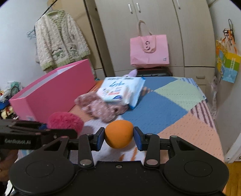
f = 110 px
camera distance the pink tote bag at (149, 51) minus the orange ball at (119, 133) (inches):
25.8
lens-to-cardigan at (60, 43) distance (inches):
33.4
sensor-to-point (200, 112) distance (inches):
7.3
